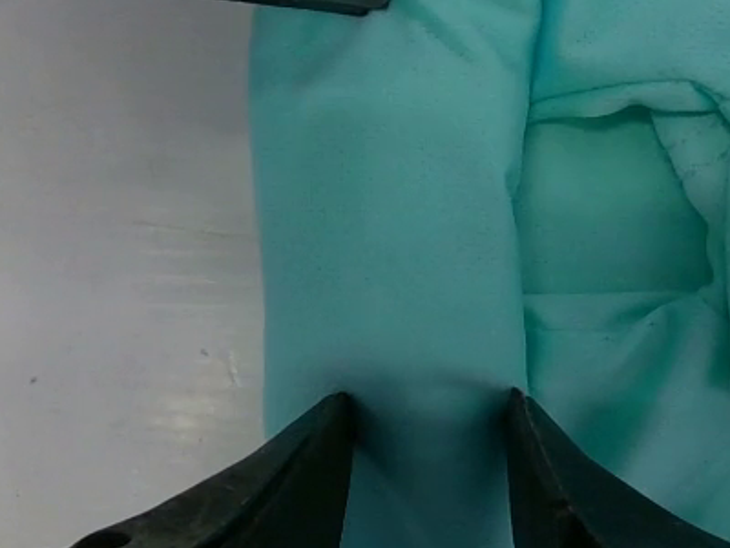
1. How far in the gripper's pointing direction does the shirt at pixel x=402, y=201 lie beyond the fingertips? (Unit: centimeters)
3cm along the approach axis.
